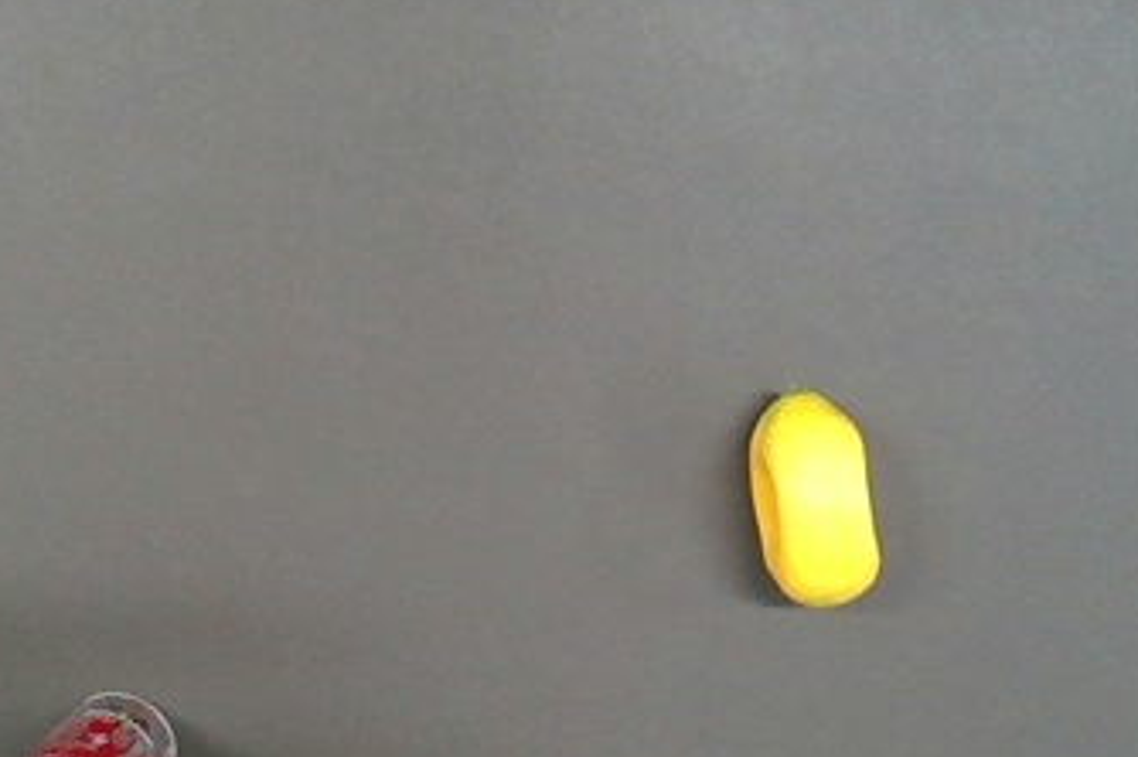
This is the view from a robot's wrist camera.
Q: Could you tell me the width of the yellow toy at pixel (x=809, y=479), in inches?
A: 1.6 inches
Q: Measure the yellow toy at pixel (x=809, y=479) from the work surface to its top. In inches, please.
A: 2.0 inches
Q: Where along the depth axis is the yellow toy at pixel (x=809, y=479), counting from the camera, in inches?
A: 19.5 inches
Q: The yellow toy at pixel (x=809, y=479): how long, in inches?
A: 3.3 inches
